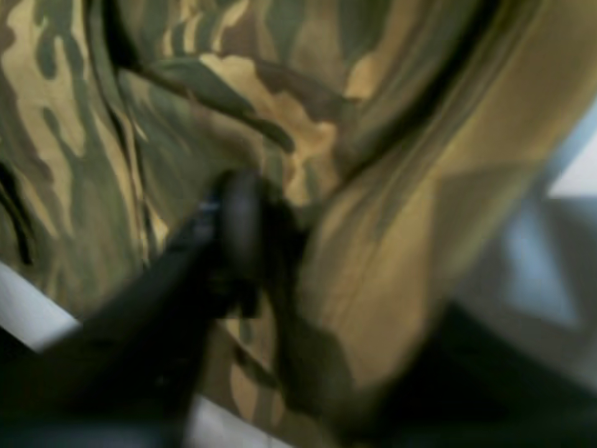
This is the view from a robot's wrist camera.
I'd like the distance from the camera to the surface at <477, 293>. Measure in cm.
8.7 centimeters
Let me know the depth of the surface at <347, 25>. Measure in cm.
8.4 centimeters
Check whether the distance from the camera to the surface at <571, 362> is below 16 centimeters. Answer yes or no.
Yes
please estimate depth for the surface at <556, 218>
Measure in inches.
3.0 inches
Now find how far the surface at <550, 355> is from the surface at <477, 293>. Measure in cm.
2.0 centimeters
